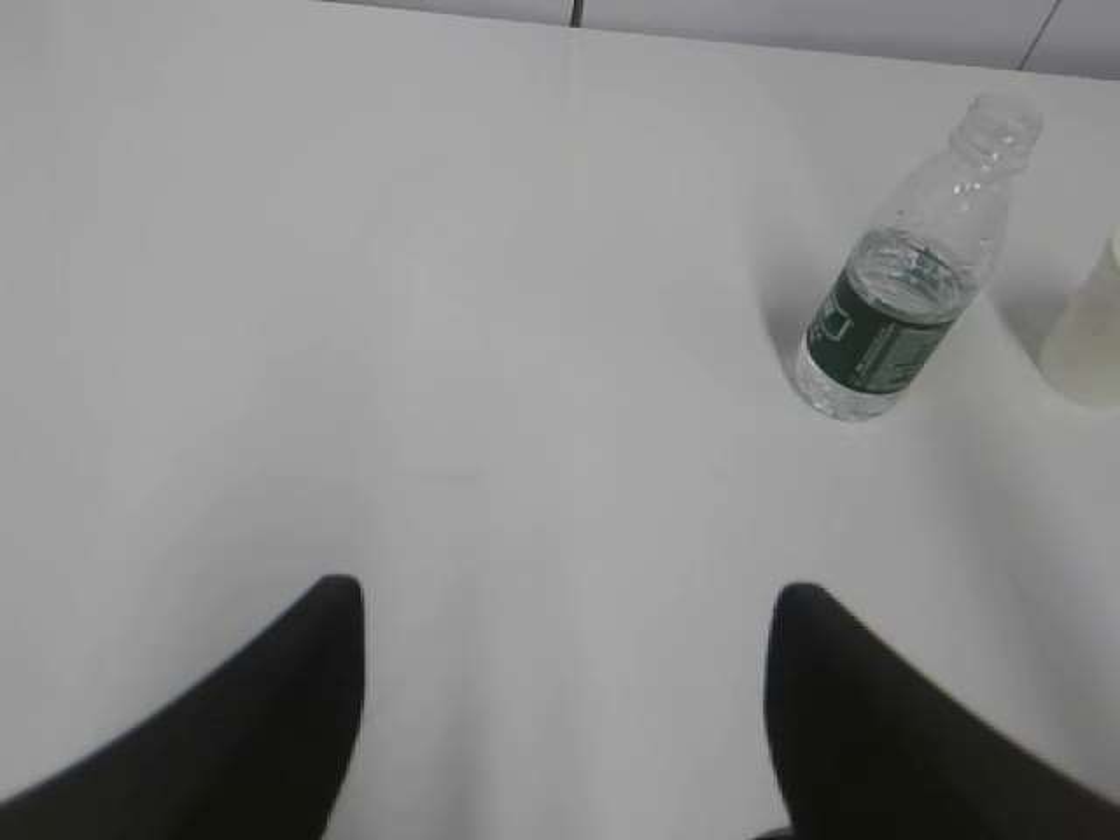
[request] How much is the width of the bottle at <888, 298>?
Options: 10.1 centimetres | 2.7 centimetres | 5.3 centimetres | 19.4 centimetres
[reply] 5.3 centimetres
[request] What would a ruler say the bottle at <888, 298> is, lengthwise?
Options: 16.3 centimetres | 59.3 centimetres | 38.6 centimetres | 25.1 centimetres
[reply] 16.3 centimetres
